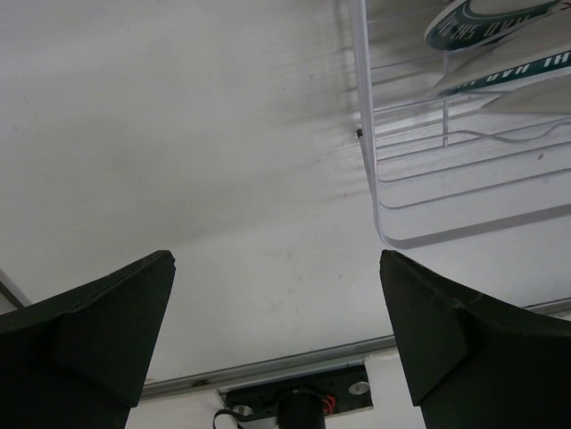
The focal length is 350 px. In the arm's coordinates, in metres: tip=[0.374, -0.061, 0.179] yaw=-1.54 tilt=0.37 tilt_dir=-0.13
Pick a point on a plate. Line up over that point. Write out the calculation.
Plate: pixel (467, 22)
Where the gripper would land: (269, 139)
Error right in the picture ≈ 0.120 m
Error up in the picture ≈ 0.086 m
Picture right, in the arm's axes = (cos(yaw), sin(yaw)) = (cos(-1.54), sin(-1.54)) = (0.031, -1.000)
Picture up, in the arm's axes = (-sin(yaw), cos(yaw)) = (1.000, 0.031)
Move = error right · picture right + error up · picture up = 0.120 · (0.031, -1.000) + 0.086 · (1.000, 0.031) = (0.090, -0.117) m
Target = tip + move = (0.374, -0.061) + (0.090, -0.117) = (0.464, -0.178) m
Length of the move = √(0.090² + (-0.117)²) = 0.148 m
Lined up before moving (within 0.02 m)? 0.148 ≥ 0.02, so no
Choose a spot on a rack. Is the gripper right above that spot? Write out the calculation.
Rack: pixel (457, 172)
Where the gripper would land: (269, 139)
Error right in the picture ≈ 0.172 m
Error up in the picture ≈ -0.034 m
Picture right, in the arm's axes = (cos(yaw), sin(yaw)) = (cos(-1.54), sin(-1.54)) = (0.031, -1.000)
Picture up, in the arm's axes = (-sin(yaw), cos(yaw)) = (1.000, 0.031)
Move = error right · picture right + error up · picture up = 0.172 · (0.031, -1.000) + (-0.034) · (1.000, 0.031) = (-0.029, -0.173) m
Target = tip + move = (0.374, -0.061) + (-0.029, -0.173) = (0.345, -0.234) m
Length of the move = √((-0.029)² + (-0.173)²) = 0.175 m
Lined up (within 0.02 m)? 0.175 ≥ 0.02, so no
